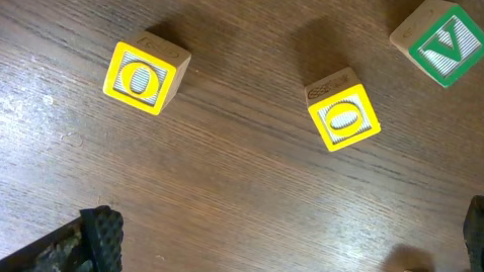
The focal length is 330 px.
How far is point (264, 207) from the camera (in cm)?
23.2
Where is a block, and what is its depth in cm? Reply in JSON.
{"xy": [438, 36], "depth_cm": 15.3}
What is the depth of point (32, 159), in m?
0.219
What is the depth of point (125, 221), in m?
0.239
